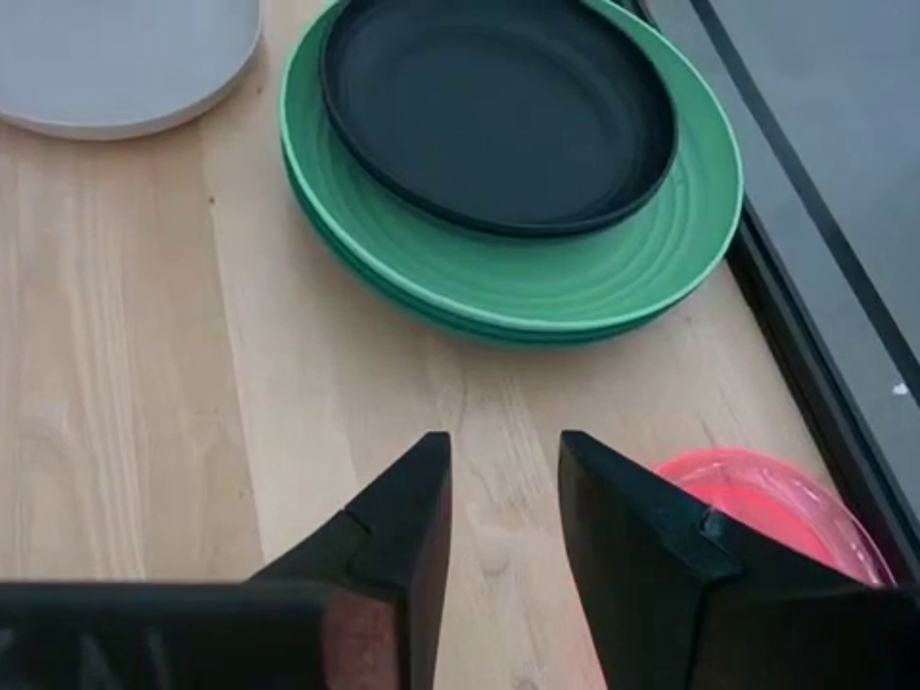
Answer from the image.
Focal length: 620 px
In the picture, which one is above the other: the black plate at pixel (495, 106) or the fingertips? The black plate at pixel (495, 106) appears above the fingertips in the picture.
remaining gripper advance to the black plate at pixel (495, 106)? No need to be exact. Around 28cm to go.
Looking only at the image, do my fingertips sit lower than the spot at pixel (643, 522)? No.
